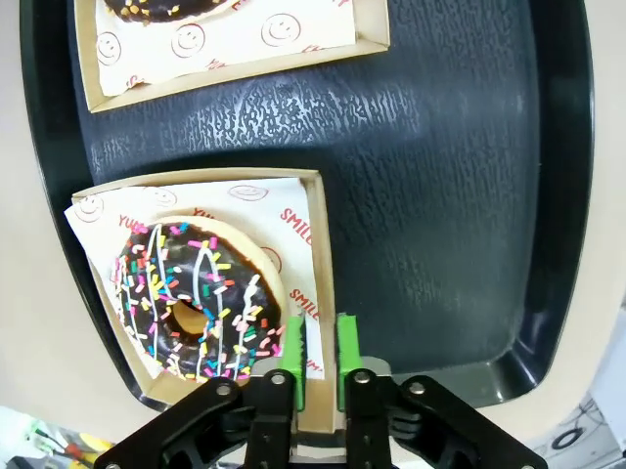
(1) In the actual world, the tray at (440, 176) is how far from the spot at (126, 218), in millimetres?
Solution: approximately 153 mm
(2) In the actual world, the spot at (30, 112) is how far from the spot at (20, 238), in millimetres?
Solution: approximately 120 mm
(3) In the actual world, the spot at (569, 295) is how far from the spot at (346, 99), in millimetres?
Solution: approximately 159 mm
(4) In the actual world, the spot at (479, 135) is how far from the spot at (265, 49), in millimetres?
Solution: approximately 107 mm
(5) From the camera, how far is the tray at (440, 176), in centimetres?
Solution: approximately 16.4 cm
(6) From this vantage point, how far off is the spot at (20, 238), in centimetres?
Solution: approximately 20.7 cm
